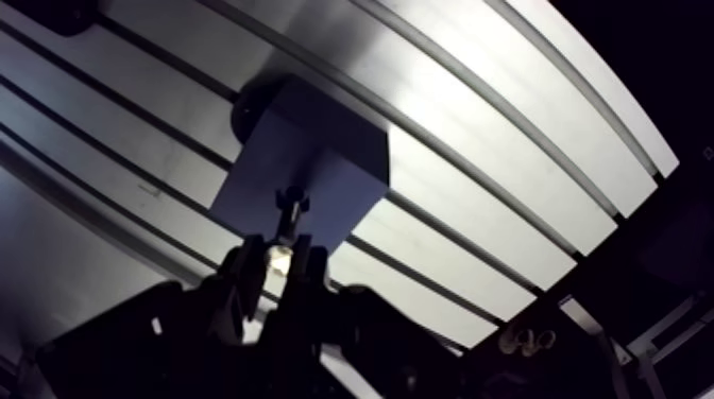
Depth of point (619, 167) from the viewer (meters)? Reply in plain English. Estimated at 0.264 m.
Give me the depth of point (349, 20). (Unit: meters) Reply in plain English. Somewhere near 0.227 m.
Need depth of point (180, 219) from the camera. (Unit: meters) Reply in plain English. Somewhere near 0.319 m.
